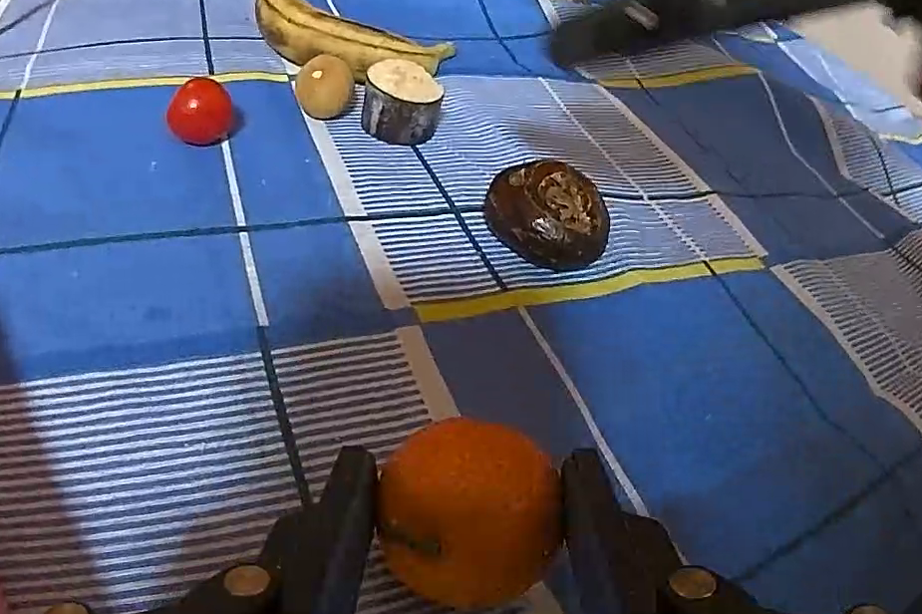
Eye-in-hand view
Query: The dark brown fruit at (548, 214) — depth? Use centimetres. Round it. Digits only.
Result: 20
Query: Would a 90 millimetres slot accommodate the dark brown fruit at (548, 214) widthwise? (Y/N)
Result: Y
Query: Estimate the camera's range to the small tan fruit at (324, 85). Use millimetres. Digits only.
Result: 238
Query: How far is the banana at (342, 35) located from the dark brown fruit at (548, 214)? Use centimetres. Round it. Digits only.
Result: 12
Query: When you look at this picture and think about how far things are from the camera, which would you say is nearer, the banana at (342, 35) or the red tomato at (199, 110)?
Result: red tomato
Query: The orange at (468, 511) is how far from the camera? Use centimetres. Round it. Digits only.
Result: 10
